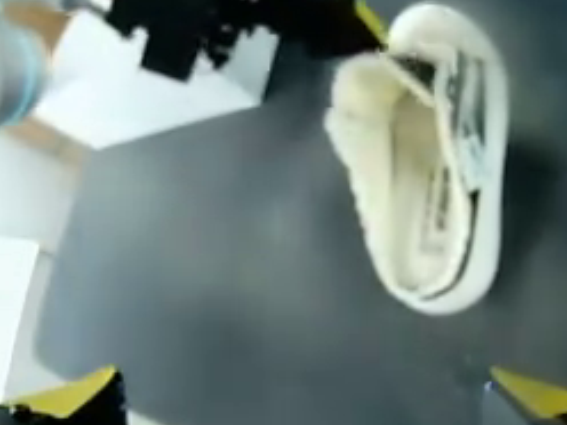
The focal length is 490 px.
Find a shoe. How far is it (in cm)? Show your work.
Pixel: (426, 186)
Edges: (339, 158), (504, 158)
Span in pixels = 504 − 339 = 165 px
Physical span ≈ 11.7 cm
Depth = focal length × physical span ÷ span in pixels = 490 × 11.7 ÷ 165 = 34.7 cm
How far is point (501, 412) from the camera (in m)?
0.09
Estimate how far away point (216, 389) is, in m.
0.42
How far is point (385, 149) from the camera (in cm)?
33.3
